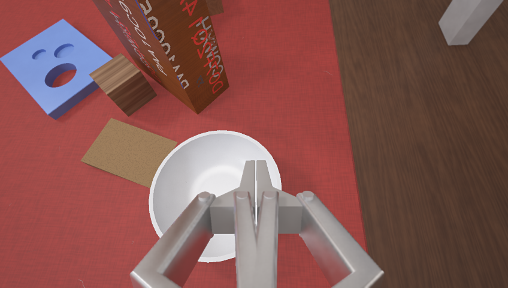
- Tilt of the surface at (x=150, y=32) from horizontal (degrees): 90
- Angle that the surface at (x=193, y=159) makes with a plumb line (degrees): 47
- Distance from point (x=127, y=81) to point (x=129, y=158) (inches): 3
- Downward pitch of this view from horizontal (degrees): 62
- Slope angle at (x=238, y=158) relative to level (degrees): 36
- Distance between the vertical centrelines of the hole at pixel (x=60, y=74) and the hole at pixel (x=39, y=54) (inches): 2
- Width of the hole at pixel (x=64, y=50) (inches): 1
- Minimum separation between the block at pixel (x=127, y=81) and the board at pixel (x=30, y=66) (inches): 1
